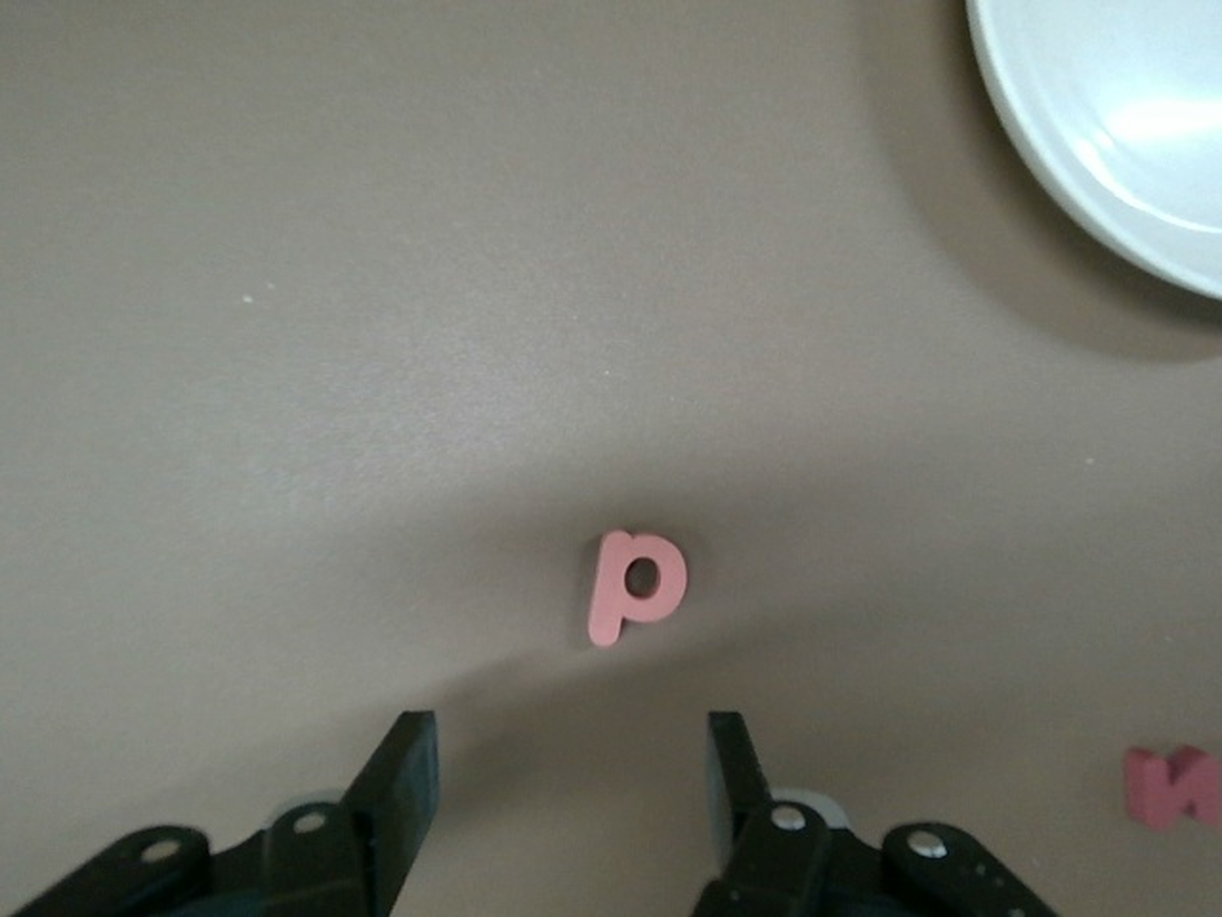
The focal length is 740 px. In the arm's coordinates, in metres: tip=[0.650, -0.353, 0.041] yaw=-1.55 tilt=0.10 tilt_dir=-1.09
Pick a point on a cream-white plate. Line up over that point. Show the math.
Cream-white plate: pixel (1127, 134)
Where the gripper would land: (565, 672)
Gap right in the picture ≈ 0.176 m
Gap up in the picture ≈ 0.158 m
Picture right, in the arm's axes = (cos(yaw), sin(yaw)) = (cos(-1.55), sin(-1.55)) = (0.021, -1.000)
Picture up, in the arm's axes = (-sin(yaw), cos(yaw)) = (1.000, 0.021)
Move = gap right × picture right + gap up × picture up = 0.176 × (0.021, -1.000) + 0.158 × (1.000, 0.021) = (0.162, -0.173) m
Goal = tip + move = (0.650, -0.353) + (0.162, -0.173) = (0.812, -0.526) m
Distance to move = √(0.162² + (-0.173)²) = 0.237 m
Lined up already (within 0.02 m)? 0.237 ≥ 0.02, so no
